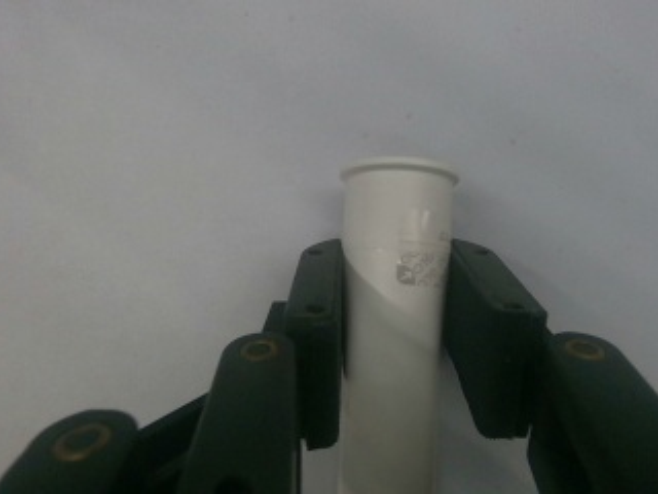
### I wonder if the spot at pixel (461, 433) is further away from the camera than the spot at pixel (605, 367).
Yes

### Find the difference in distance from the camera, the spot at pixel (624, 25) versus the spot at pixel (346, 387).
4.1cm

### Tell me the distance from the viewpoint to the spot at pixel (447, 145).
11.7cm

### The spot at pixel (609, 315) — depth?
11.0cm

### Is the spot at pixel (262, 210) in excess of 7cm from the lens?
Yes

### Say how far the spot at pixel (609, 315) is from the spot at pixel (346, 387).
7.6cm

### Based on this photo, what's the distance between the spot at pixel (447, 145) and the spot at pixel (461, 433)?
7.3cm

